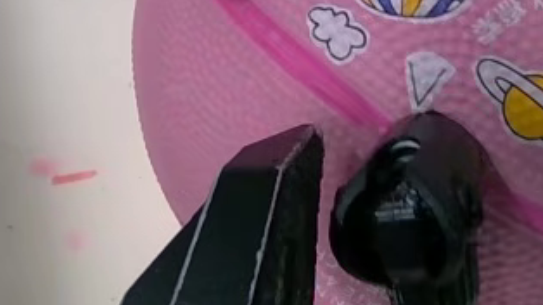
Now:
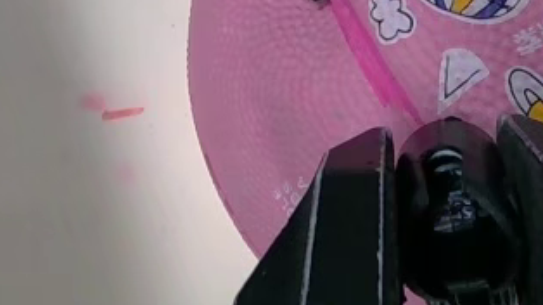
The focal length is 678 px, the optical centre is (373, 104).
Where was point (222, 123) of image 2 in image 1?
moved
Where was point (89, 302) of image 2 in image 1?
out of view
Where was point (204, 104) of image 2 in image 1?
moved
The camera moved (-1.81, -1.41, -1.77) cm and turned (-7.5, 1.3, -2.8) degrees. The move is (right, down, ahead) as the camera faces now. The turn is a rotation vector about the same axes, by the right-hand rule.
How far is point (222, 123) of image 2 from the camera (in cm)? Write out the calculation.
Same point in image 1: it moved, so can't triangulate
Estimated depth ≈ 14.9 cm
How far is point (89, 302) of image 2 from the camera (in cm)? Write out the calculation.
Same point in image 1: out of view, so can't triangulate
Estimated depth ≈ 23.2 cm
